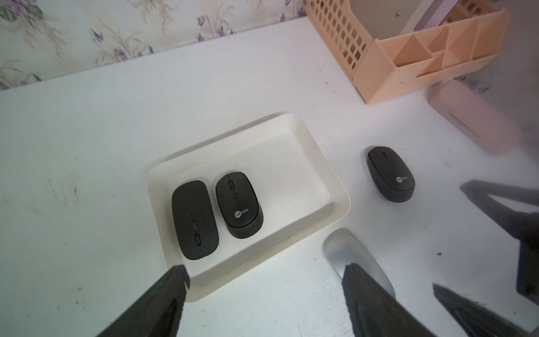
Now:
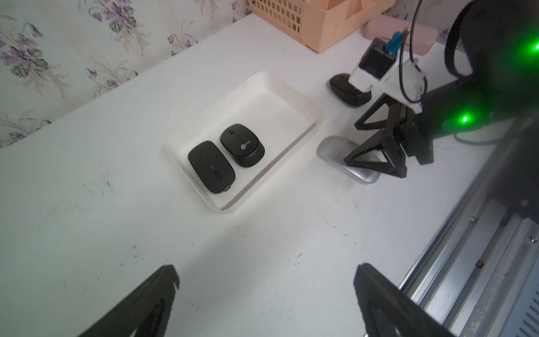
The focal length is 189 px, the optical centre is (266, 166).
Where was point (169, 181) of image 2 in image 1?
[143, 216]
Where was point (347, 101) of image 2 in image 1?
[381, 189]
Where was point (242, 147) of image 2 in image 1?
[237, 214]
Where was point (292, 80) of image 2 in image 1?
[325, 131]
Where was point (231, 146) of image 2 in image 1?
[225, 206]
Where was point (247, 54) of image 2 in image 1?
[283, 73]
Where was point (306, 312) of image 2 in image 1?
out of view
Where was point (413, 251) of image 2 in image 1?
out of view
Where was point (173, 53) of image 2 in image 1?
[200, 37]
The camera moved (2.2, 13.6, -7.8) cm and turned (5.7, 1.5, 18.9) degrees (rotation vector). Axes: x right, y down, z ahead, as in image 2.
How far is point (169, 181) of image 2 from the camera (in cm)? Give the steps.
In image 1: (143, 216)
Lens distortion: small
With the camera's turn undone = (143, 216) rotated by (-5.7, -1.5, -18.9) degrees = (158, 278)
Shift in y = 278 - 181 = 97 px
Pixels from centre = 278 - 166 = 112 px
Depth = (focal length * move down - pixels from centre * move ahead) / shift = (189 * 13.6 - 112 * (-7.8)) / 97 = (2570.4 - (-873.6)) / 97 = 3444 / 97 = 35.5 cm
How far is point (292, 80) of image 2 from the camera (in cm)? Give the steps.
In image 1: (325, 131)
Lens distortion: small, but non-square pixels can throw off triangulation
Depth: about 46.1 cm
